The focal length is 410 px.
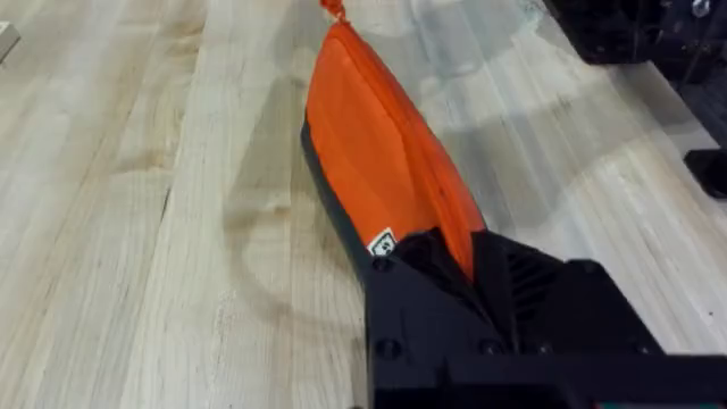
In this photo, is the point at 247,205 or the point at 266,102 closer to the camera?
the point at 247,205

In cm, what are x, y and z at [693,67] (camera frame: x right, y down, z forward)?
(32.6, -13.8, 40.4)

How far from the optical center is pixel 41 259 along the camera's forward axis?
0.899 feet

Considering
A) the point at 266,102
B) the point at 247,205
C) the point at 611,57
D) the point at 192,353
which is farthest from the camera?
the point at 611,57

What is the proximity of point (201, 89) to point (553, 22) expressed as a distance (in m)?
0.38

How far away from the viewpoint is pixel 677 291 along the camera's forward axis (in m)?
0.27

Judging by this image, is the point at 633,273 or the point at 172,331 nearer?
the point at 172,331

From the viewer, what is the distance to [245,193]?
309 millimetres

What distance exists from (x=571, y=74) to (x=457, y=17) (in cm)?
13.8

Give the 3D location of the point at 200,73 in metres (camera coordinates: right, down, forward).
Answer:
(-0.150, -0.127, 0.390)

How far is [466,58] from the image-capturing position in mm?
412

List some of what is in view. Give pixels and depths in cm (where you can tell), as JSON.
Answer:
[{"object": "small white label", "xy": [383, 240]}, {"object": "bag", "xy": [386, 159], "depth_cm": 21.6}]

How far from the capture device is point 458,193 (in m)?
0.19

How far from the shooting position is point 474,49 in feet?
1.38

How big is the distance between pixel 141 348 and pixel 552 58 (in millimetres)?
432

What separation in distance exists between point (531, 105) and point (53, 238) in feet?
1.29

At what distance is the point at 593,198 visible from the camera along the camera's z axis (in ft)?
1.03

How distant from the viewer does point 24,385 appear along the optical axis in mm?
229
